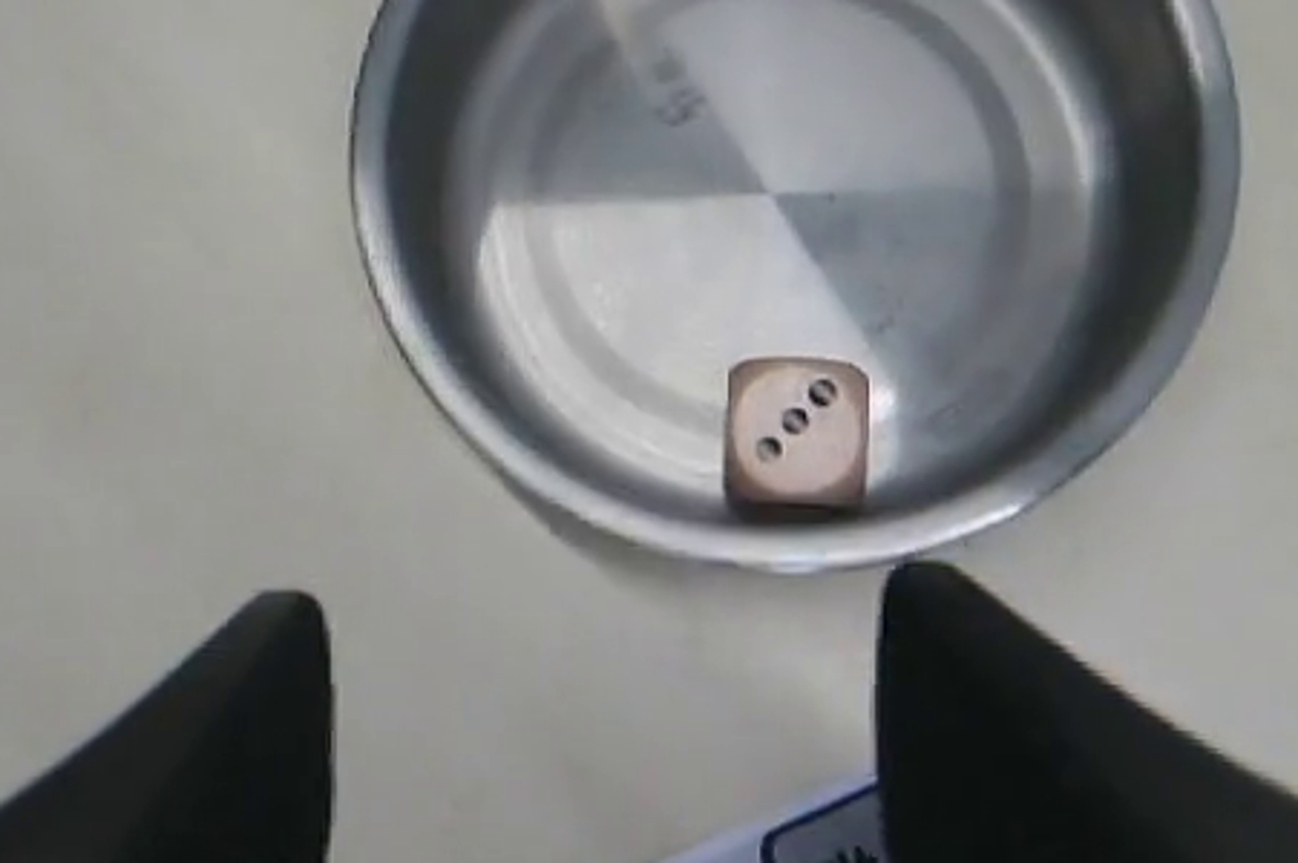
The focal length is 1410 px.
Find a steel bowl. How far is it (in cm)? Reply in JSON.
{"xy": [795, 47], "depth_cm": 33.7}
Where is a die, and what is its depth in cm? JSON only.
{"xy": [795, 424], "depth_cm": 28.9}
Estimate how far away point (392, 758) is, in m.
0.312
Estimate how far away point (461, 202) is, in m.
0.331
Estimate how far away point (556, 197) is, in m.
0.335
